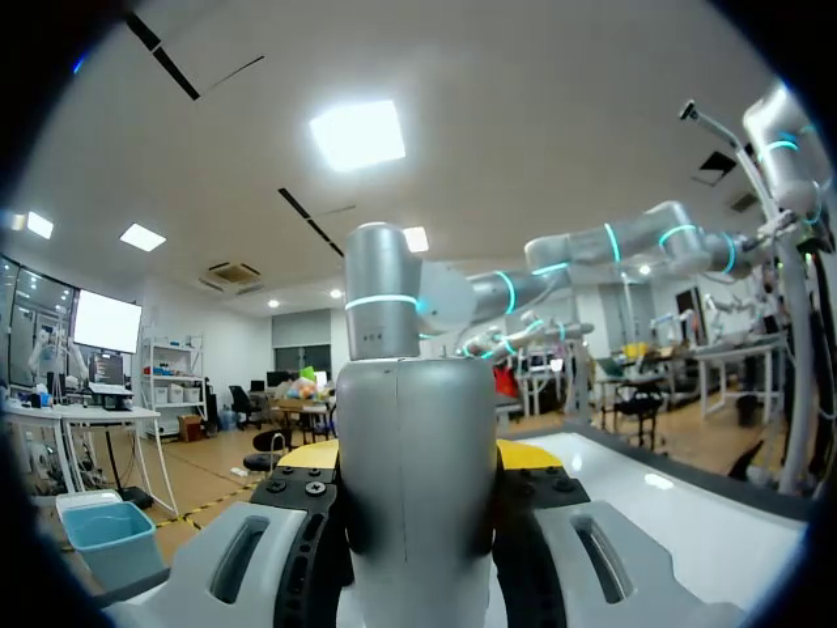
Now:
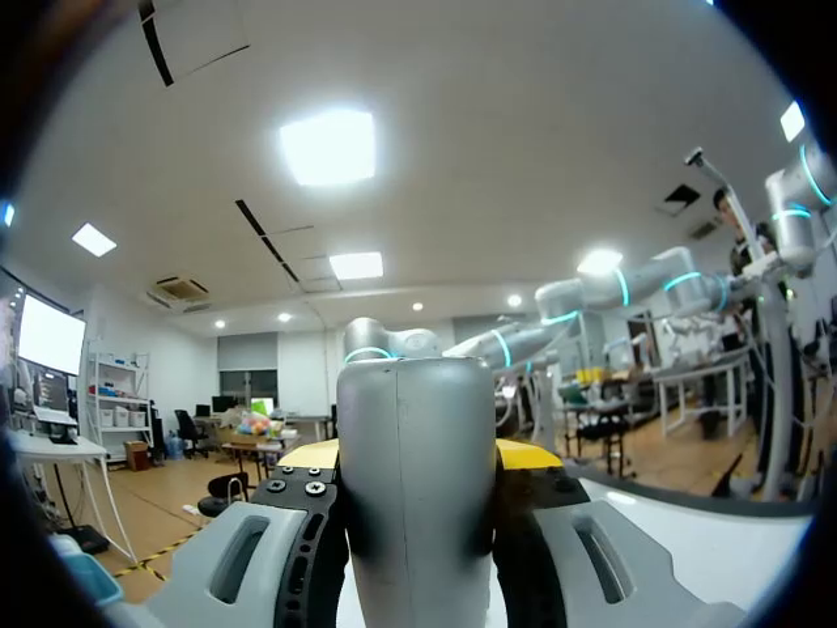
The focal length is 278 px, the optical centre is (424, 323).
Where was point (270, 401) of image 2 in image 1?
[323, 374]
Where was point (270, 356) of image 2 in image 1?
[323, 332]
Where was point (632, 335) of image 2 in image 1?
[680, 311]
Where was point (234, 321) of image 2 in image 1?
[287, 300]
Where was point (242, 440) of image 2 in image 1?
[290, 403]
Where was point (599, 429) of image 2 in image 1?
[635, 406]
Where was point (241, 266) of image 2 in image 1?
[289, 247]
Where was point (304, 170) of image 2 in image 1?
[337, 157]
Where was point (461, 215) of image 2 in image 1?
[496, 187]
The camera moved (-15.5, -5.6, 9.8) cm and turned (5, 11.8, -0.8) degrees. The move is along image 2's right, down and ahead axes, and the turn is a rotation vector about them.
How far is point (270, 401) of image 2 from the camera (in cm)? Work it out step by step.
Match in image 1: (323, 374)
Lens distortion: too large to triangulate
Depth ≈ 432.3 cm
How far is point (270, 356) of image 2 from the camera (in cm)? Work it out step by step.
Match in image 1: (323, 332)
Lens distortion: too large to triangulate
Depth ≈ 460.7 cm
